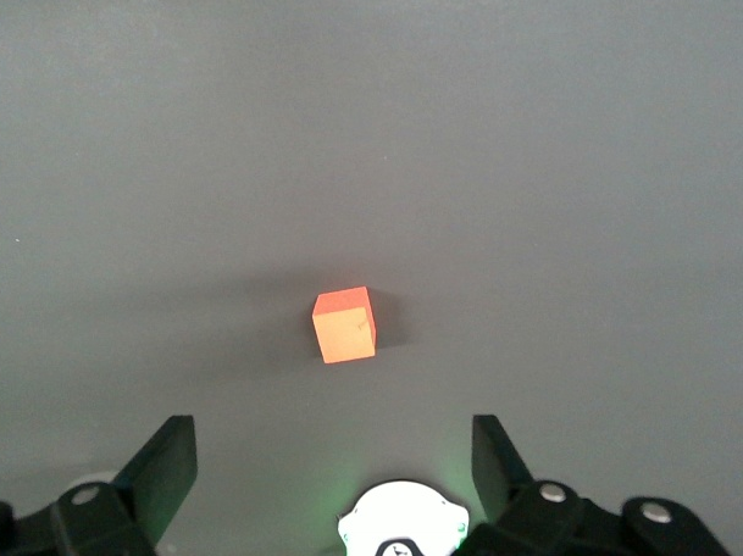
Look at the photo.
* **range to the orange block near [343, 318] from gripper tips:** 36 cm
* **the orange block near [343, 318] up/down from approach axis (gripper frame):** 4 cm down
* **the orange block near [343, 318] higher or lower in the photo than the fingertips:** higher
